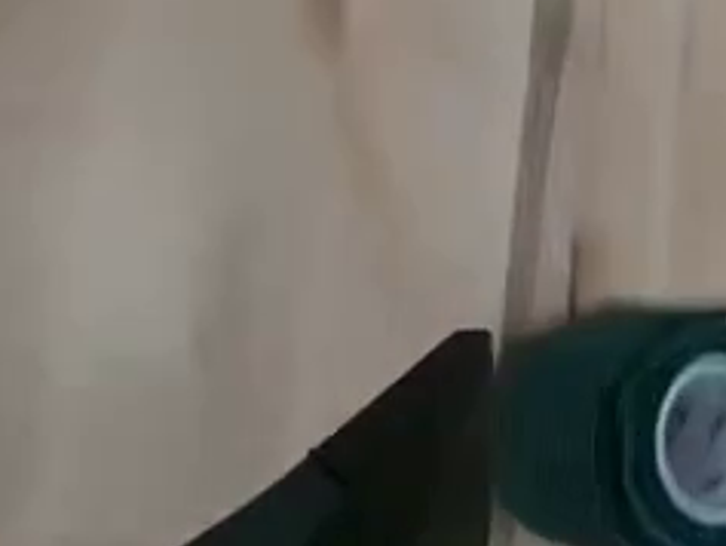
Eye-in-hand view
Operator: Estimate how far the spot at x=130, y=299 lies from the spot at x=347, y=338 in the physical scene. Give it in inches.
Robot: approximately 1.7in
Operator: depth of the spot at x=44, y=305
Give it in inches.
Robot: approximately 7.7in
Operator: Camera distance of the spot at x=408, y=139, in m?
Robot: approximately 0.222m
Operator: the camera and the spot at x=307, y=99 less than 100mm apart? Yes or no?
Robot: no
